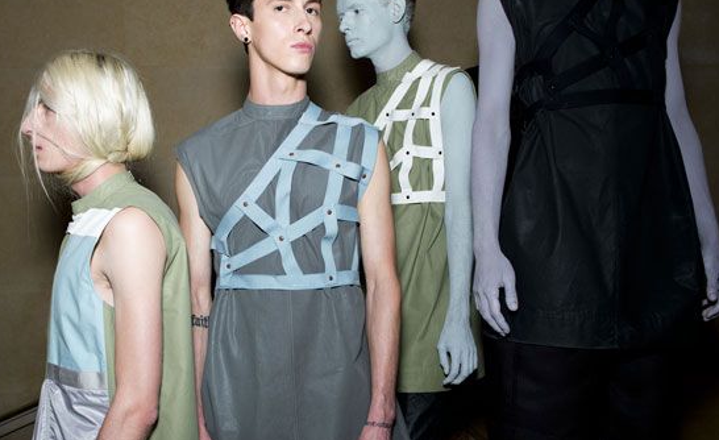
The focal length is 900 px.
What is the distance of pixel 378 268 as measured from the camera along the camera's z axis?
1.77 m

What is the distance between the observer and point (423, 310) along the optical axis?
7.41ft

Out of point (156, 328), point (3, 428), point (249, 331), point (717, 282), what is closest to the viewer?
point (156, 328)

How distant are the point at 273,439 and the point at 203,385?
17cm

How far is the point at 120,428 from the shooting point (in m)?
1.36

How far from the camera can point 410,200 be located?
88.5 inches

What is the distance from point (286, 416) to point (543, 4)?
0.99m

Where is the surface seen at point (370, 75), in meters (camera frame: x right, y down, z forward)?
(0.05, -0.71, 4.48)

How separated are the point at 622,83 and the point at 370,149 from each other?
0.55 metres

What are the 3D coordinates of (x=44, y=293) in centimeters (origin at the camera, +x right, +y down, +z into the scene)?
(-158, 37, 442)

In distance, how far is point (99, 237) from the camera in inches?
56.0

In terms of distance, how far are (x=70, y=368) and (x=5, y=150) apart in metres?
3.23

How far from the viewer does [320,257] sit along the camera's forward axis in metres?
1.77

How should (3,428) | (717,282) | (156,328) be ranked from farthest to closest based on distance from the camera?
(3,428) > (717,282) > (156,328)

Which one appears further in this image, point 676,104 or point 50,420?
point 676,104

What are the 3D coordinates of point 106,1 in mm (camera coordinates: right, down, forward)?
(-1244, -1071, 4366)

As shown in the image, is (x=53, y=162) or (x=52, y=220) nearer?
(x=53, y=162)

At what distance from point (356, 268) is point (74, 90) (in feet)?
2.13

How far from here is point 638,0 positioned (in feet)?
6.41

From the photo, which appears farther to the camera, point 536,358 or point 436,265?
point 436,265

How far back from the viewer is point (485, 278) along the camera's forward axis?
6.19 ft

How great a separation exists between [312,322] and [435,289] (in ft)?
1.93

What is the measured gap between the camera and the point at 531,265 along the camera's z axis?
74.6 inches
